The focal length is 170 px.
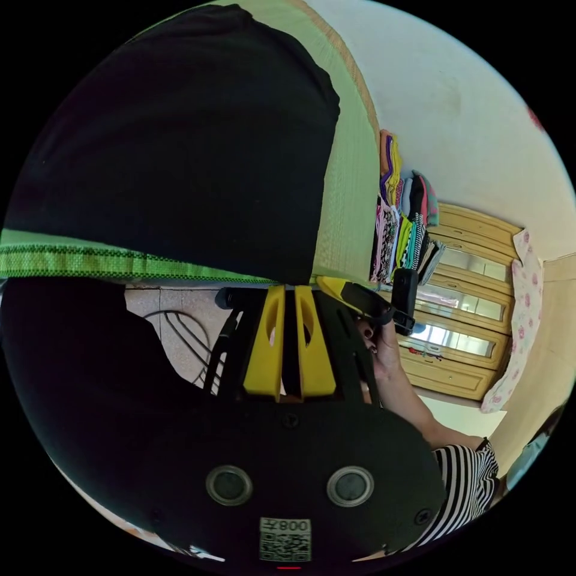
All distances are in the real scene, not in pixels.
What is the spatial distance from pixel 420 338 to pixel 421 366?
1.368ft

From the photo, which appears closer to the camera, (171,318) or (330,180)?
(330,180)

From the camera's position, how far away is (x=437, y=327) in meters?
1.78

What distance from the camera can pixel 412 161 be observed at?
1206 mm

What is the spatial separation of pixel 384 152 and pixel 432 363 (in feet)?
8.61

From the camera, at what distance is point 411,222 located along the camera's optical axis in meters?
0.98

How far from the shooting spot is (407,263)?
1.03 meters

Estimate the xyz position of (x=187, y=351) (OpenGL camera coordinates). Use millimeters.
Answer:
(-717, -417, -1013)

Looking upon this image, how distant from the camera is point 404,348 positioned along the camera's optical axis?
199.7 cm

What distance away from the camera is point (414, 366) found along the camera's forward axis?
1.87m

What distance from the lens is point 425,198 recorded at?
1357 millimetres

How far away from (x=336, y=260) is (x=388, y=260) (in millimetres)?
740

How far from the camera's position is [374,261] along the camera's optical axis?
44.38 inches

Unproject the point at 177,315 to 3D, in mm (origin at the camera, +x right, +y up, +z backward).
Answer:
(-710, -146, -928)

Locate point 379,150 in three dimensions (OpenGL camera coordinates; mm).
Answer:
(768, 1208, -1016)

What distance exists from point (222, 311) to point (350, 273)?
0.94 meters

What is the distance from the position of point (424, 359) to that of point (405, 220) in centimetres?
199.7

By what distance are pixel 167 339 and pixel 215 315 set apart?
15.65 inches

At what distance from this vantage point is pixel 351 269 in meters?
0.78
